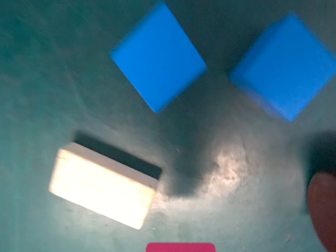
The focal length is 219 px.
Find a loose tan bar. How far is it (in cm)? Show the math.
Position in the image: (102, 187)
Edges: (55, 164), (150, 205)
Apparent size = √((150 - 55)² + (205 - 164)²) = 103 px
Physical size ≈ 6.0 cm
Depth = focal length · physical size / apparent size = 219 · 6.0 / 103 = 12.8 cm
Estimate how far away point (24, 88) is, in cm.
12.9
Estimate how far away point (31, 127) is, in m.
0.136
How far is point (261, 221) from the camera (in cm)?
15.0
